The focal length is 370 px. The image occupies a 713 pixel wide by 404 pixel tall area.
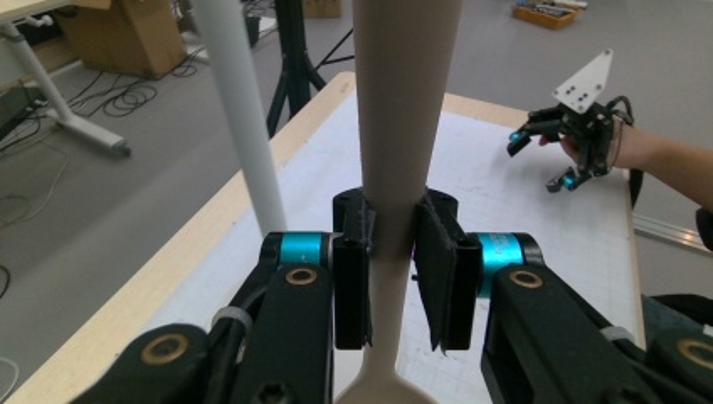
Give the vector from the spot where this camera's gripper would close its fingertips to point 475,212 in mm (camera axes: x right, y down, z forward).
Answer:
(162, 8, 415)

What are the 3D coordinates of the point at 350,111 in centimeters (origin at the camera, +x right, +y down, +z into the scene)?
(-1.2, -17.5, 71.0)

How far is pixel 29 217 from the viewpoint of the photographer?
4.459 ft

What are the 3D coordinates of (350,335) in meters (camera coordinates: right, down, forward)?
(-0.001, 0.030, 0.082)

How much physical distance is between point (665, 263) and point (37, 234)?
2254mm

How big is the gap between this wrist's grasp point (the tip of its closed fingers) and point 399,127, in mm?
42

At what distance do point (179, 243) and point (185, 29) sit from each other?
2.375 meters

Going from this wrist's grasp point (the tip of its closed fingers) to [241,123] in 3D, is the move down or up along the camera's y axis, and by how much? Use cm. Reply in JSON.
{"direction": "up", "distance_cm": 4.7}

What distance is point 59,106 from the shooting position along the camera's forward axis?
5.425 ft

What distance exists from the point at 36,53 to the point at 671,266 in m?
3.276

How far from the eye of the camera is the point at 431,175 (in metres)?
0.585

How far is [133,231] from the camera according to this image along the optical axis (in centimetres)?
131.8

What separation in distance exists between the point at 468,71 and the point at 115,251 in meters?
1.906

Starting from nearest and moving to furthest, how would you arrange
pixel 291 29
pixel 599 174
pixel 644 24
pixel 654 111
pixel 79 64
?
pixel 599 174
pixel 291 29
pixel 654 111
pixel 79 64
pixel 644 24

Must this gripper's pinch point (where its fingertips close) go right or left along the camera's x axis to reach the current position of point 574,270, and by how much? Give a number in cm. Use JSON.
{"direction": "right", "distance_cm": 26.7}

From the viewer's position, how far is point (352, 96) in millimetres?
752

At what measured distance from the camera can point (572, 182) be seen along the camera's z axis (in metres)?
0.473

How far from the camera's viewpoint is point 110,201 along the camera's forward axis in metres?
1.416

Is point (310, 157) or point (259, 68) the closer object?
point (310, 157)

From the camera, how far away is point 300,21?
142.6 cm

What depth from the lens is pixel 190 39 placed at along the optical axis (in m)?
2.338

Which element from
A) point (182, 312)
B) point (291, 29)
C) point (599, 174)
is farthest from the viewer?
point (291, 29)

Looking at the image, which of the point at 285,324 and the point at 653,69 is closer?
the point at 285,324

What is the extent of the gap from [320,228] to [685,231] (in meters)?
1.568

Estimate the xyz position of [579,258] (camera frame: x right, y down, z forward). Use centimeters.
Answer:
(29.0, 7.3, 47.3)

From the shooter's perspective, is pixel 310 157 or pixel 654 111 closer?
pixel 310 157

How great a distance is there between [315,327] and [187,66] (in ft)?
8.252
